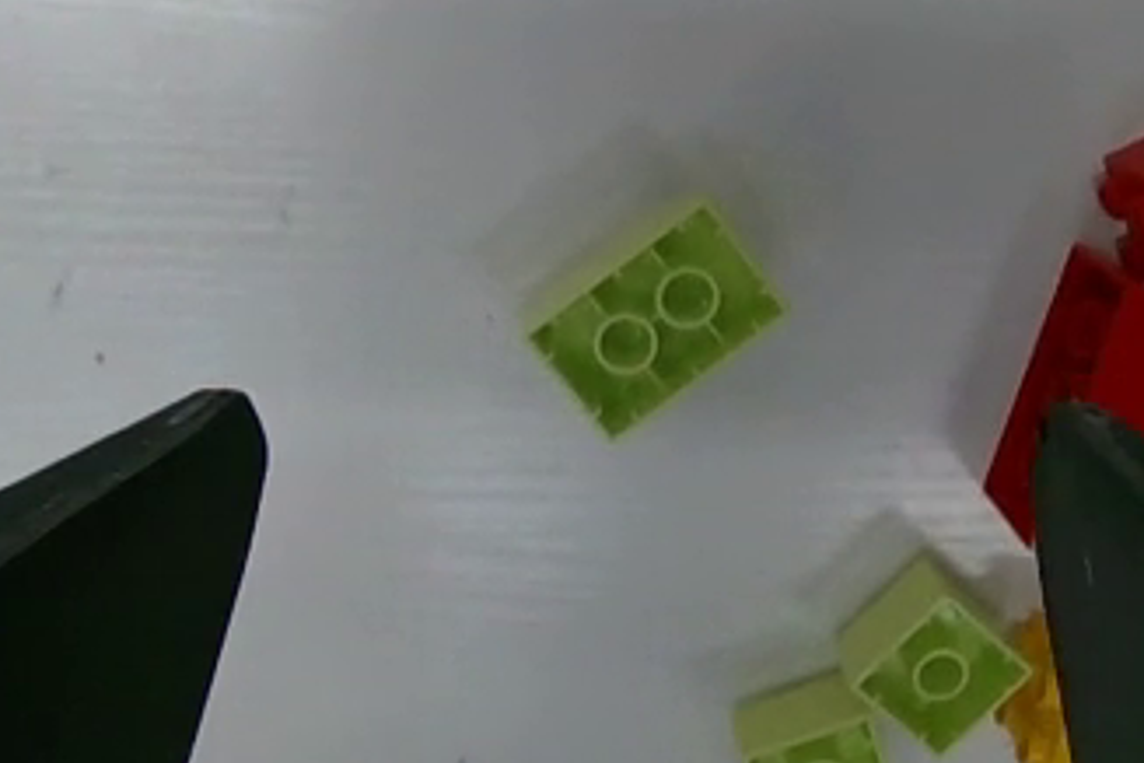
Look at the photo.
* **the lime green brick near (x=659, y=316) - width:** 29 millimetres
